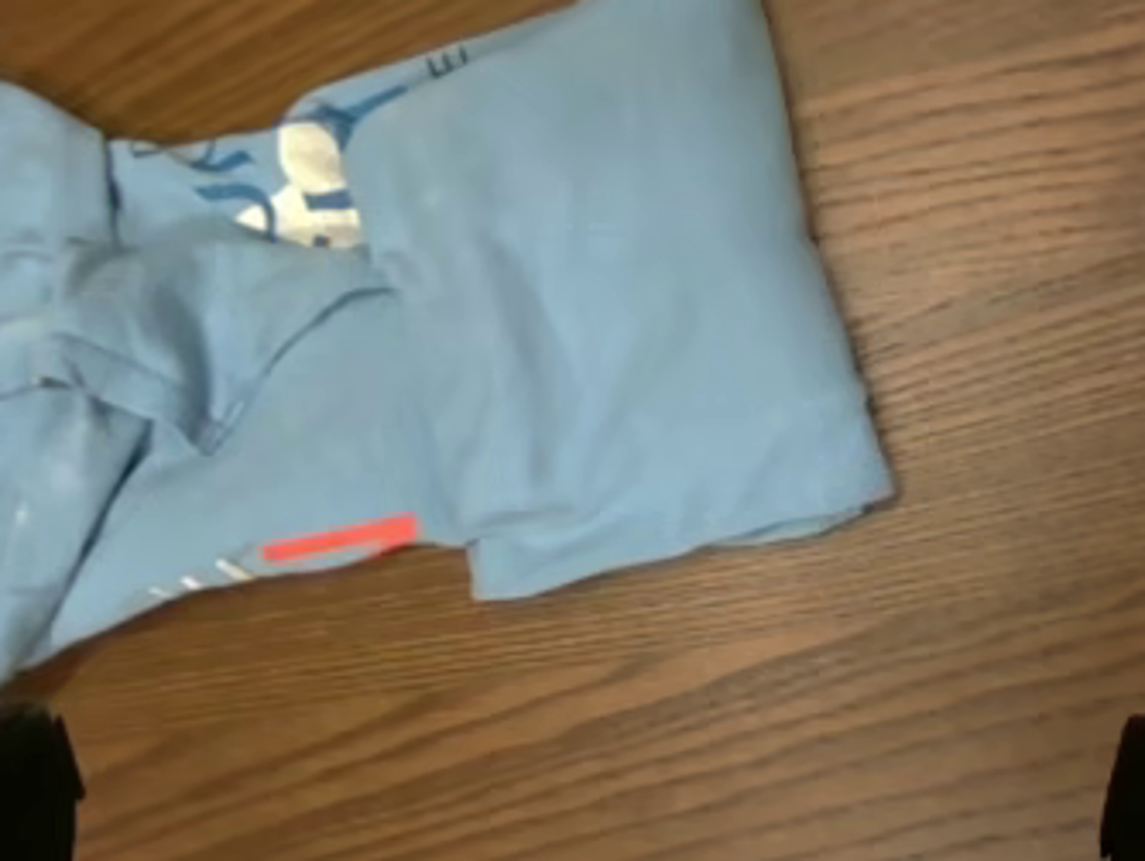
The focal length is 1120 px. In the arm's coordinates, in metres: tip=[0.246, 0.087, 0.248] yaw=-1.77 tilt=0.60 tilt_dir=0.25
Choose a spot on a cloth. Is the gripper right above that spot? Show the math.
Cloth: pixel (437, 313)
Spot straight below the gripper: (831, 555)
Offset right in the image ≈ -0.118 m
Offset up in the image ≈ 0.073 m
Image right, in the arm's axes = (cos(yaw), sin(yaw)) = (cos(-1.77), sin(-1.77)) = (-0.198, -0.980)
Image up, in the arm's axes = (-sin(yaw), cos(yaw)) = (0.980, -0.198)
Move = offset right × image right + offset up × image up = -0.118 × (-0.198, -0.980) + 0.073 × (0.980, -0.198) = (0.095, 0.101) m
Goal = tip + move = (0.246, 0.087) + (0.095, 0.101) = (0.341, 0.188) m
Length of the move = √(0.095² + 0.101²) = 0.139 m
Lined up (within 0.02 m)? 0.139 ≥ 0.02, so no
